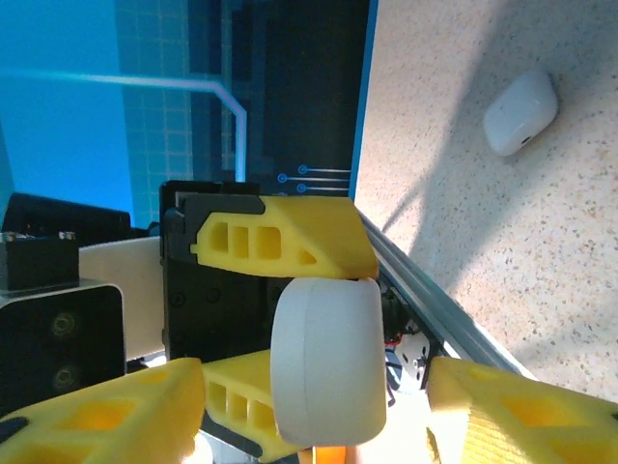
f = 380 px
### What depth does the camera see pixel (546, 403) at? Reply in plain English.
Pixel (546, 403) has a depth from the camera of 6.9 cm.

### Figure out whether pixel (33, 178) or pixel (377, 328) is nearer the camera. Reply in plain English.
Weighing pixel (377, 328) against pixel (33, 178) for camera distance, the nearer is pixel (377, 328).

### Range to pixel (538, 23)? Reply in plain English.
The picture puts pixel (538, 23) at a depth of 27.5 cm.

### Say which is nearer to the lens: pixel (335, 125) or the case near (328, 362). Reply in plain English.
Looking at pixel (335, 125) and the case near (328, 362), the camera sits closer to the case near (328, 362).

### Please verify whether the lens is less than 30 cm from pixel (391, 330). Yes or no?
no

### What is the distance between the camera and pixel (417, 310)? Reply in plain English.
In this image, the depth of pixel (417, 310) is roughly 45.5 cm.

